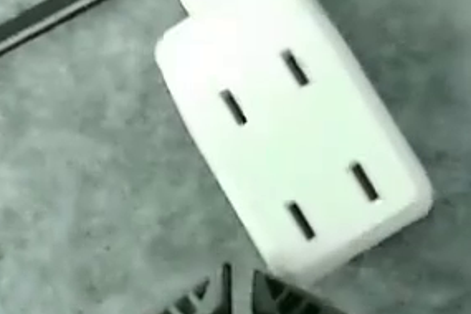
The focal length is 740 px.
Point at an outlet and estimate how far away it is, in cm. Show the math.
Pixel: (316, 169)
Opposite edges: (205, 157), (359, 67)
Size in the image = √((359 - 205)² + (157 - 67)²) = 178 px
Real size ≈ 2.9 cm
Depth = focal length · real size / size in the image = 740 · 2.9 / 178 = 12.1 cm
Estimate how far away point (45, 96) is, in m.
0.147
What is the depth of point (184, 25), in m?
0.125
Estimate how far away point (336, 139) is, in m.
0.119
